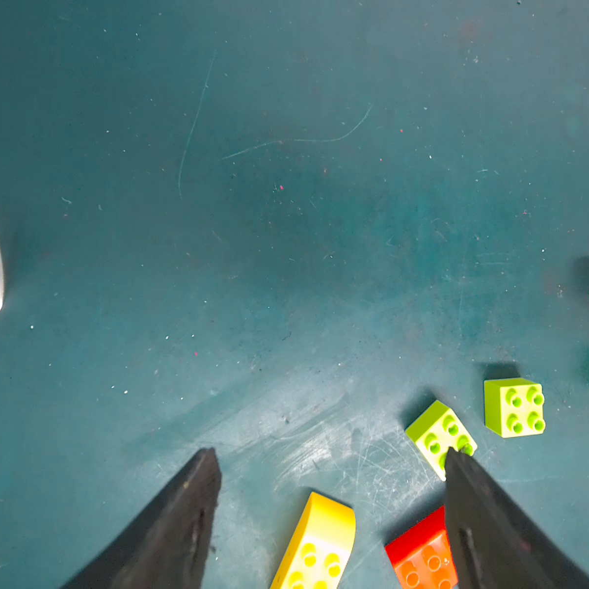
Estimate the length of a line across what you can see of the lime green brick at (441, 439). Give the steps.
Physical size ≈ 3.1 cm
Opposite edges: (422, 454), (461, 424)
Apparent size = √((461 - 422)² + (454 - 424)²) = 49 px
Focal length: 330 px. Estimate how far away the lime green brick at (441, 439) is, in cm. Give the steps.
Depth = focal length × physical size / apparent size = 330 × 3.1 / 49 = 20.9 cm
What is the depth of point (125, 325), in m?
0.201
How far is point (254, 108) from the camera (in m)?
0.218
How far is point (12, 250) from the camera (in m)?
0.192
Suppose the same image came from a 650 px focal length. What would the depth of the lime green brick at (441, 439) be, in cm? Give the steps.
Depth = focal length × physical size / apparent size = 650 × 3.1 / 49 = 41.1 cm
